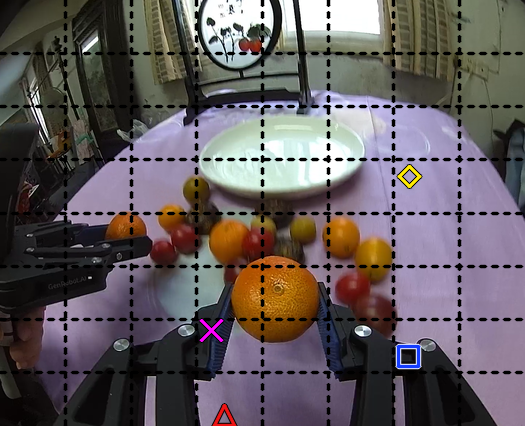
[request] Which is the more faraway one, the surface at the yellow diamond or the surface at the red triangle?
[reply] the surface at the yellow diamond
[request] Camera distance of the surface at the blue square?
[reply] approx. 5.5 centimetres
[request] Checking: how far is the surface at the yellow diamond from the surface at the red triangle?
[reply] approx. 36.7 centimetres
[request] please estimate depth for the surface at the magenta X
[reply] approx. 7.4 centimetres
